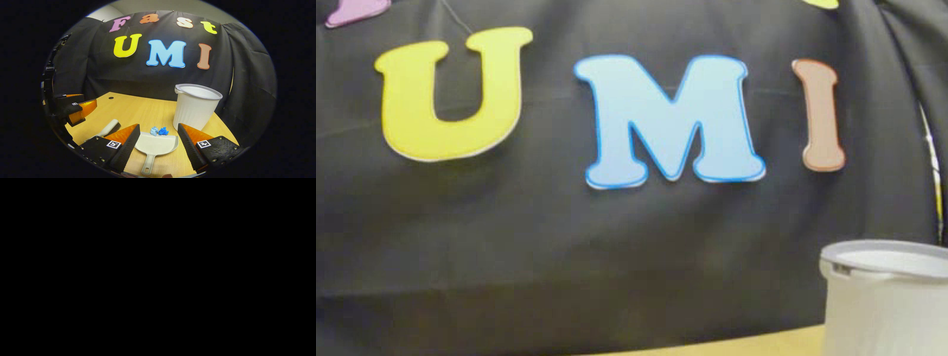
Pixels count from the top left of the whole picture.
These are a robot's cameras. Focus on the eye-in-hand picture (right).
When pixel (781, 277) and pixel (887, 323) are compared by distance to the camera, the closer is pixel (887, 323).
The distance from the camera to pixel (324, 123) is 60.7 centimeters.
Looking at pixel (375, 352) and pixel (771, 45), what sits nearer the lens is pixel (375, 352).
